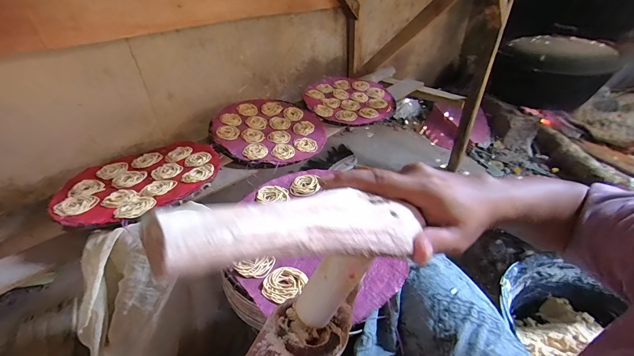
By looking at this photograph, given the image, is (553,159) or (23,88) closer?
(23,88)

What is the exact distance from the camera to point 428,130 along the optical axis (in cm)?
158.1

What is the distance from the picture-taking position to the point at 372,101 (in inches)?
43.28

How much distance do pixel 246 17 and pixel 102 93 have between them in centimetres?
53.8

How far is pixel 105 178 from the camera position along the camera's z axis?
69.3cm

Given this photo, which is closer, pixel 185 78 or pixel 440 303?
pixel 440 303

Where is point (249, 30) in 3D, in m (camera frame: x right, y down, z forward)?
(-0.251, -0.551, 1.056)

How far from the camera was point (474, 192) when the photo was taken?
0.249m

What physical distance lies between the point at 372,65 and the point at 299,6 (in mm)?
447

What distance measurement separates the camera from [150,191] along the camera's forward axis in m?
0.616

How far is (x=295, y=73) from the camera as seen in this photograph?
130.7 cm

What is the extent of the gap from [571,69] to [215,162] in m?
1.473

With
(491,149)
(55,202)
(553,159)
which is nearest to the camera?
(55,202)

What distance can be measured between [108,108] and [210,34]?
0.409 metres

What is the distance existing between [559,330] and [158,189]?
96.2cm

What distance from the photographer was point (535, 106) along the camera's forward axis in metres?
1.497

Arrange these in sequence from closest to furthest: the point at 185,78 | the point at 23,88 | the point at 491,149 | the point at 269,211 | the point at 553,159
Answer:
1. the point at 269,211
2. the point at 23,88
3. the point at 185,78
4. the point at 553,159
5. the point at 491,149

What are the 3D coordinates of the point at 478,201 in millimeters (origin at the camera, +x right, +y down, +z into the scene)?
(139, 21, 243)

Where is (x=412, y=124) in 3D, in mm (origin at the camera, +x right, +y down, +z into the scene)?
(561, -316, 1658)

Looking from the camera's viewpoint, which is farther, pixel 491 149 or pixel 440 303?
pixel 491 149

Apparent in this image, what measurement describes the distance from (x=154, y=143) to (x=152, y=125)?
65 mm

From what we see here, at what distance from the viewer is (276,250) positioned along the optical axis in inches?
4.61

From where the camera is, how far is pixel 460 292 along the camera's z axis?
489mm
